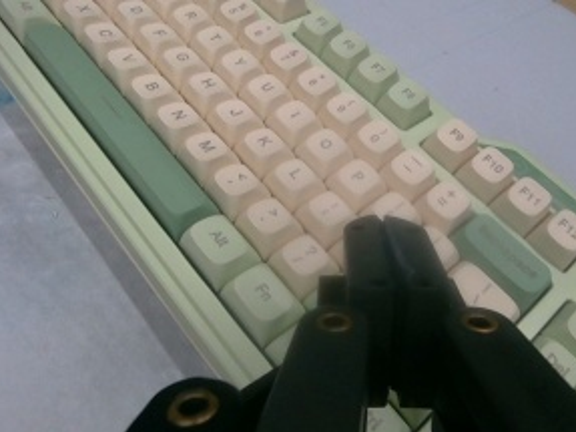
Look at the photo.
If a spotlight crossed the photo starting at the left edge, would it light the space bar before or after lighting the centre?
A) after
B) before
B
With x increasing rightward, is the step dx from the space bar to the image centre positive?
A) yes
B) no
A
